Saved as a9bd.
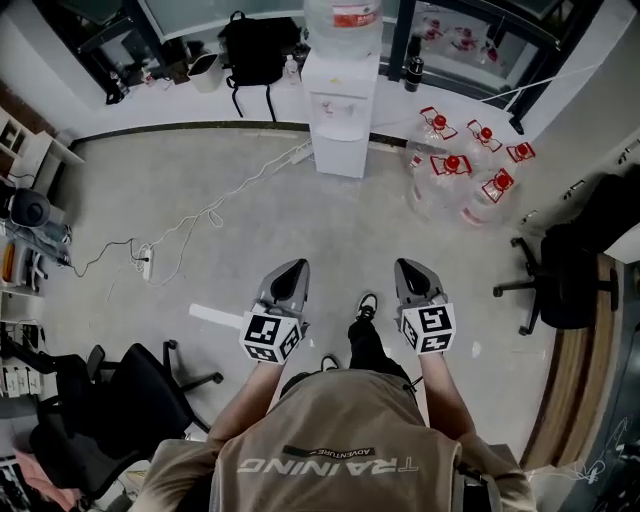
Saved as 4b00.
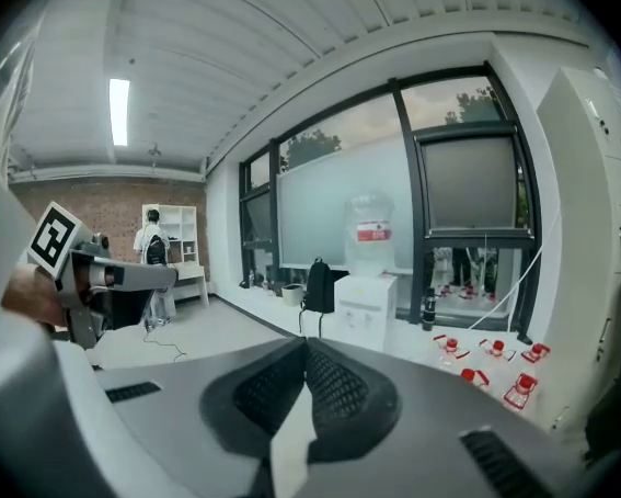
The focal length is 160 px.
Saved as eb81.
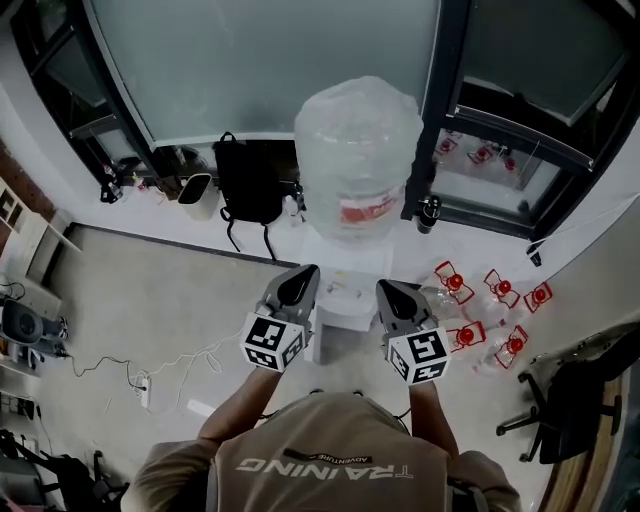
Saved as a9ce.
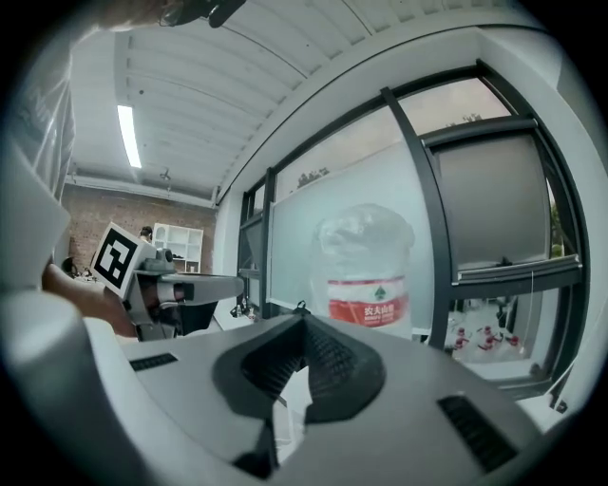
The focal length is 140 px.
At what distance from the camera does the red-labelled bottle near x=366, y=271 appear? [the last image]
Roughly 0.27 m.

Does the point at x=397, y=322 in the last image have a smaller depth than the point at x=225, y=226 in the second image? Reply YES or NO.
YES.

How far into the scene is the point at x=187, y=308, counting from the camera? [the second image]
Roughly 2.42 m.

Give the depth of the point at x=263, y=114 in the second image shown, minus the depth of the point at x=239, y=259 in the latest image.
-0.62 m.

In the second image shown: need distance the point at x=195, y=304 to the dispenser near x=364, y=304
Roughly 3.16 m.

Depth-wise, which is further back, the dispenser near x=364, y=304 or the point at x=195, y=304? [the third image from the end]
The point at x=195, y=304.

